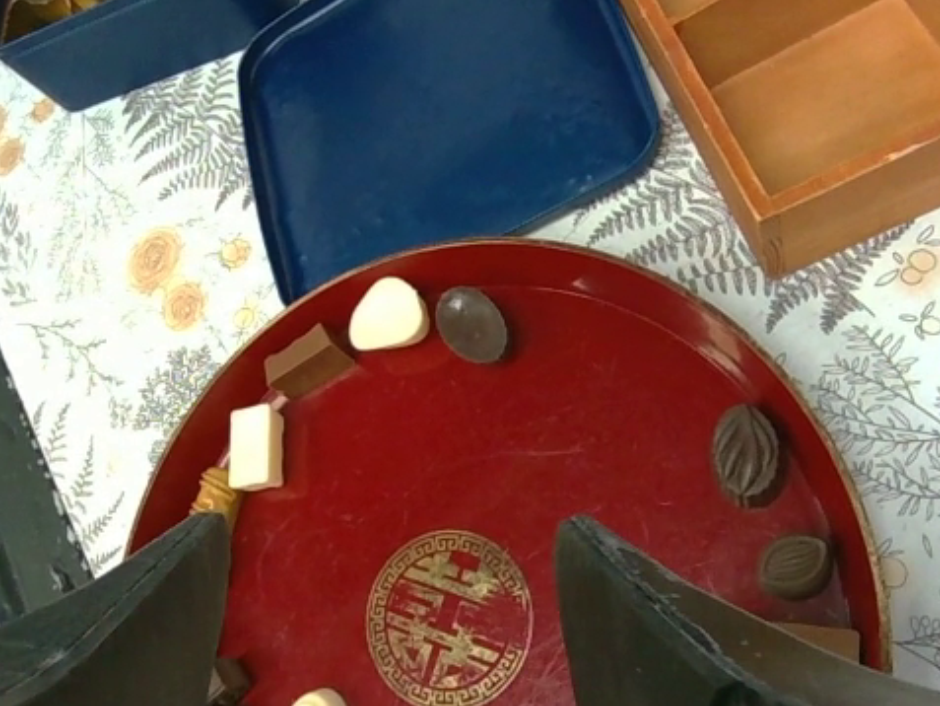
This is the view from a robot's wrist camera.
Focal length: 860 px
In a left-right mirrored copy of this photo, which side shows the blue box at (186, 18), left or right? right
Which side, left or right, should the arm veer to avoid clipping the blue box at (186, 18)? right
